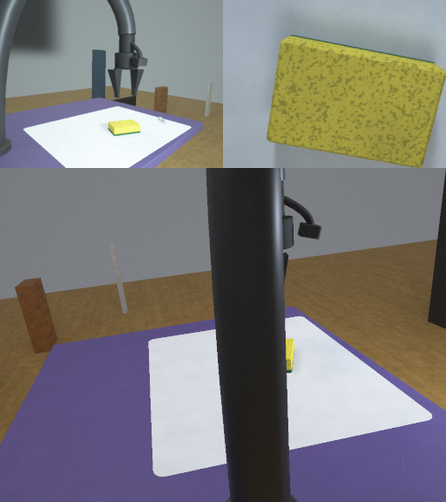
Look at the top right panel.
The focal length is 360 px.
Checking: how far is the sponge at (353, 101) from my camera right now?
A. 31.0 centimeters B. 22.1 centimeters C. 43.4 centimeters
B. 22.1 centimeters
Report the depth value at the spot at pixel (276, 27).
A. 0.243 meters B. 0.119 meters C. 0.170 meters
A. 0.243 meters
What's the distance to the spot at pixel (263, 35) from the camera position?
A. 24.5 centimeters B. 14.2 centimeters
A. 24.5 centimeters
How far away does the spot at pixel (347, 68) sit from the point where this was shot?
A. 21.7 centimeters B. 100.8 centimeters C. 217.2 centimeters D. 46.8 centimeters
A. 21.7 centimeters
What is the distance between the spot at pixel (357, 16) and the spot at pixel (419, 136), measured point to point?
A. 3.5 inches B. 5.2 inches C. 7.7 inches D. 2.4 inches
A. 3.5 inches
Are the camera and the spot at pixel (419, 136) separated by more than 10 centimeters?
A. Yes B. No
A. Yes
